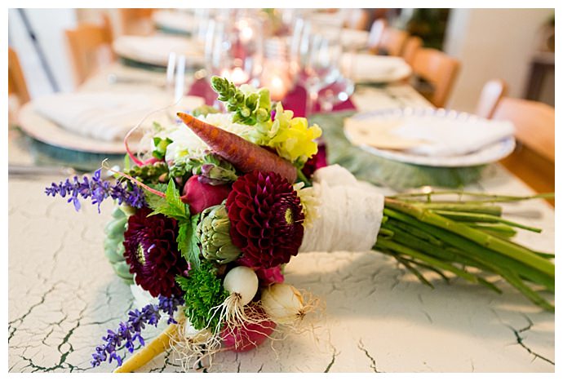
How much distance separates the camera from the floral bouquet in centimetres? About 63.9 cm.
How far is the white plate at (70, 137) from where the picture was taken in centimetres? About 97.6 cm.
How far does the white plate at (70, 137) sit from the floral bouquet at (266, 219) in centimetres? About 43.3 cm.
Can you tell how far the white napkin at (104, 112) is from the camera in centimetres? About 102.7 cm.
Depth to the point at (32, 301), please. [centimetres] About 73.3 cm.
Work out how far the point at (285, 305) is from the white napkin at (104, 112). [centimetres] About 48.6 cm.
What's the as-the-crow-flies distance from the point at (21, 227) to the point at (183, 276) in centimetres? About 26.2 cm.
